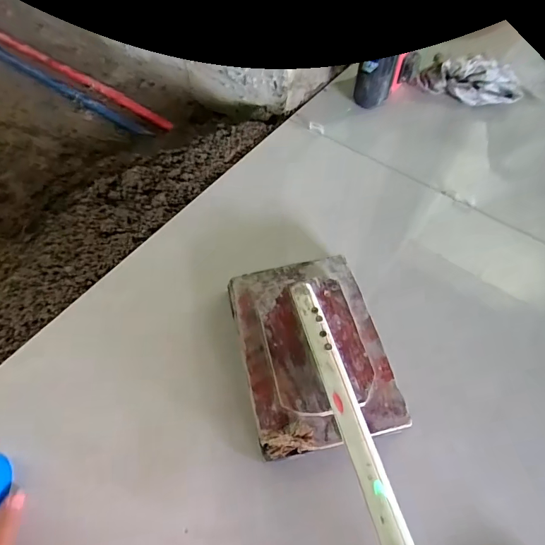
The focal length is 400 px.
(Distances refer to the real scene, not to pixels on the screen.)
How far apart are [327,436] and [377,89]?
1.909 ft

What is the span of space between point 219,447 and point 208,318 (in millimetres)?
151

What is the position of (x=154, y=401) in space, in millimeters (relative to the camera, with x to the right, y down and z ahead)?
(-135, 147, 454)

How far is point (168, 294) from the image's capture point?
1.724 ft

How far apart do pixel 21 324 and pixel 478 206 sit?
1.832 m

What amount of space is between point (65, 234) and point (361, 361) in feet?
1.508

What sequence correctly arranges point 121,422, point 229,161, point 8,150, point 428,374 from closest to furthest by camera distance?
point 121,422 → point 428,374 → point 229,161 → point 8,150

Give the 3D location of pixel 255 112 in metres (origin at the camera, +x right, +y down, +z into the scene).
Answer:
(-0.031, -0.299, 0.743)

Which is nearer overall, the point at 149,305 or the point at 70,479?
the point at 70,479

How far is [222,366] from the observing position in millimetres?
472

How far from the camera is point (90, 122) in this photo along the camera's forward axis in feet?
2.822

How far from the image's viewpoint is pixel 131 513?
1.331 ft

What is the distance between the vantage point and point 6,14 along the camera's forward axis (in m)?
1.076

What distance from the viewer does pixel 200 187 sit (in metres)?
0.640

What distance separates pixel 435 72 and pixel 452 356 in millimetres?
531

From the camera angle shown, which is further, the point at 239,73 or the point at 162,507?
the point at 239,73

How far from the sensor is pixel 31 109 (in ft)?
2.865

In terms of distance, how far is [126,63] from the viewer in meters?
0.933

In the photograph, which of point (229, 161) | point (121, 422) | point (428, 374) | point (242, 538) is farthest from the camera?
point (229, 161)

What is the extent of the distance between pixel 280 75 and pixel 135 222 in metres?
0.348

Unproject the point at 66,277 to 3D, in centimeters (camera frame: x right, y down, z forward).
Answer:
(-28.6, 0.6, 55.2)

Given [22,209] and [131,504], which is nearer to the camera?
[131,504]

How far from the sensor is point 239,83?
721 millimetres
